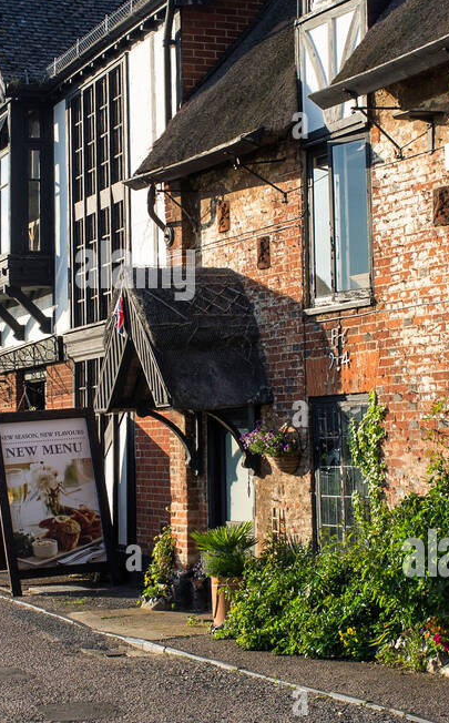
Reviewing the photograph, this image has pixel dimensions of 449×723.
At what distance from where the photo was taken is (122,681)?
1001 centimetres

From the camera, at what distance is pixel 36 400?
814 inches

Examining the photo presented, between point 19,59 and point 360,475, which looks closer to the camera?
point 360,475

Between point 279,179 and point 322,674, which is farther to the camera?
point 279,179

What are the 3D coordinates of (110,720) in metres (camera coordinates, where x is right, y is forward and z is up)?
(-0.77, 8.64, -2.42)

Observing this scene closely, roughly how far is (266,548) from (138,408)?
7.78 ft

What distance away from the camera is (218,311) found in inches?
533

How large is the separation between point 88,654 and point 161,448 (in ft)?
15.2

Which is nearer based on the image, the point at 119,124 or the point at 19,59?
the point at 119,124

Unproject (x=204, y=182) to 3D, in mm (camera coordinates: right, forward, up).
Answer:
(-230, 14635, 2062)

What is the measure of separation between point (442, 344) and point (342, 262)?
6.25 feet

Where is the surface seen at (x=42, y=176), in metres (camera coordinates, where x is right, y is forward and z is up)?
(-2.86, 19.88, 2.91)

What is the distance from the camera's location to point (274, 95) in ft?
43.1

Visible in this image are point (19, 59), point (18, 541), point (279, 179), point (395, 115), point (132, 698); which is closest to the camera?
point (132, 698)

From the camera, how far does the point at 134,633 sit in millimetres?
12179

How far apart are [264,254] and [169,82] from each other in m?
3.27

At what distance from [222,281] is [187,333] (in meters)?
0.87

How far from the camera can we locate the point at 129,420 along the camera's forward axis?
16.7 meters

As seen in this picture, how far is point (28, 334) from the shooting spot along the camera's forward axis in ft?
68.0

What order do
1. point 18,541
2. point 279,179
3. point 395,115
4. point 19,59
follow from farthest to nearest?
point 19,59
point 18,541
point 279,179
point 395,115

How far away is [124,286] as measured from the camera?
45.1ft

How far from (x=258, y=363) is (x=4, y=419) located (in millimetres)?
3868

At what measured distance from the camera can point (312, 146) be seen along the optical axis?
12626 mm
